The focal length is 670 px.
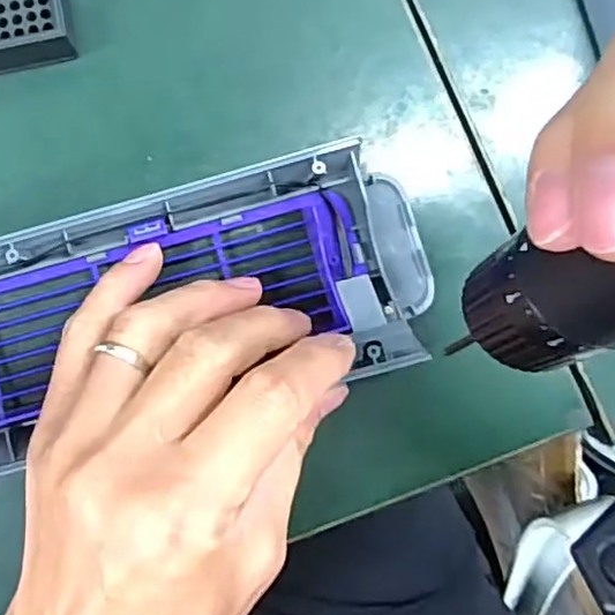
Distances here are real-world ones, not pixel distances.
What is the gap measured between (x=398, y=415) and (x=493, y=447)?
0.037 m

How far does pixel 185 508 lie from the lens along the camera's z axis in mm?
174

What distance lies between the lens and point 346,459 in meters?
0.290

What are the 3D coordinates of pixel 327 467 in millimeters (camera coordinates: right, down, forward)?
(5, 64, 288)

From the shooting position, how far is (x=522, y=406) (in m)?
0.299

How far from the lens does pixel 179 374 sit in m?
0.197

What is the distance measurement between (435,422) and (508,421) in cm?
2.8

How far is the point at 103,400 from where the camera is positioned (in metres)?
0.203

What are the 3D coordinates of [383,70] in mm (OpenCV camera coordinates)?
(29, -97, 273)

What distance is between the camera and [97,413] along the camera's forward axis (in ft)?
0.662

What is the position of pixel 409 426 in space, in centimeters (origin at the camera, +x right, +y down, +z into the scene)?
(3.9, 4.7, 29.9)

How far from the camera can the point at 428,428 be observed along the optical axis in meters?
0.298

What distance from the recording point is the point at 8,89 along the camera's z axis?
26.0 centimetres

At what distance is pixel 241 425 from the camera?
191 mm
